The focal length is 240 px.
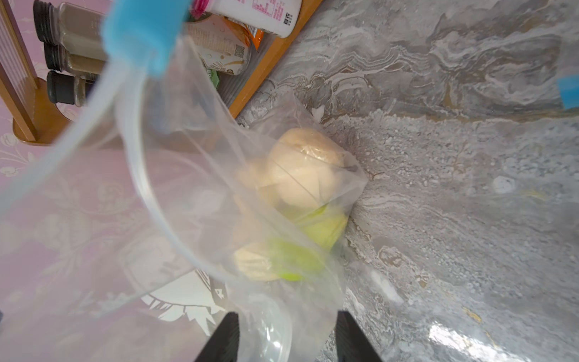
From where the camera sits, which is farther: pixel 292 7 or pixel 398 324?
pixel 292 7

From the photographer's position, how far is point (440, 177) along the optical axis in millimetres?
176

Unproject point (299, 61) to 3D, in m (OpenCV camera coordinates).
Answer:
(0.012, -0.137, 0.302)

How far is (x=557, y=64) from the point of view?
13.2 centimetres

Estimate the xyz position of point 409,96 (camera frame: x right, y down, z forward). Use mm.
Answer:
(95, -62, 195)

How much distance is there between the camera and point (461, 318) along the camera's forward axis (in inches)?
6.51

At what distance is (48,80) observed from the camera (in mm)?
320

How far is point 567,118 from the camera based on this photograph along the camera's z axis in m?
0.13

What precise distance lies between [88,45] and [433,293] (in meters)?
0.46

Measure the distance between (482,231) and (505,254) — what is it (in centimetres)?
1.6

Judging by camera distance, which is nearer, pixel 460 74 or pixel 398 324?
pixel 460 74

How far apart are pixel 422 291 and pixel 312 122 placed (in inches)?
7.41

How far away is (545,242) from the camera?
0.14 m

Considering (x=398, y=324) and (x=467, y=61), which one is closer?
(x=467, y=61)

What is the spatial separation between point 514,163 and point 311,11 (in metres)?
0.22

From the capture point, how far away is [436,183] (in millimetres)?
179

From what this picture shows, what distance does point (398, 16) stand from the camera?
202 mm
